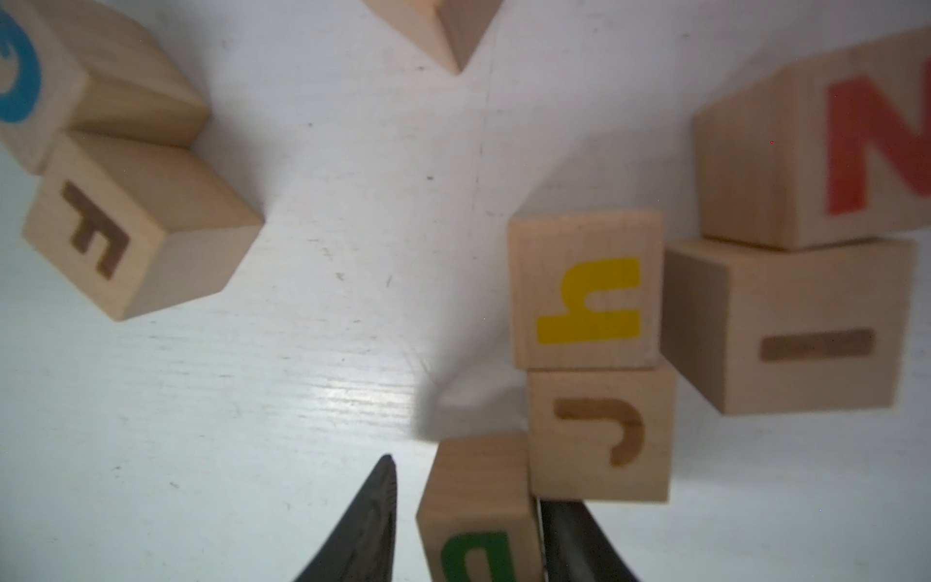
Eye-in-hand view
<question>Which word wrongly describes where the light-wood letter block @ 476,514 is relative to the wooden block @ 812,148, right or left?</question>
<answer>right</answer>
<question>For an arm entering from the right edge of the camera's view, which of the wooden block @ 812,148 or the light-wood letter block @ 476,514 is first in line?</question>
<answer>the wooden block</answer>
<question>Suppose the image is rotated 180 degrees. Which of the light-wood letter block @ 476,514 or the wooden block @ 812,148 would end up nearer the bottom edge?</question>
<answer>the wooden block</answer>
